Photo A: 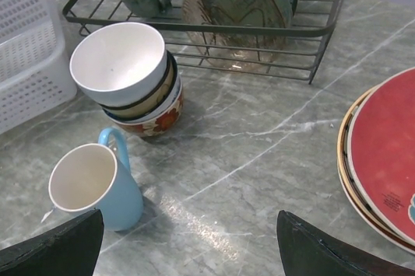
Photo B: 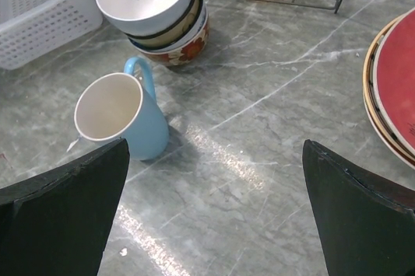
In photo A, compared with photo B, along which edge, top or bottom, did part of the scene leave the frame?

bottom

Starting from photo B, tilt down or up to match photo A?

up

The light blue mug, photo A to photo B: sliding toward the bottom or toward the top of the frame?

toward the top

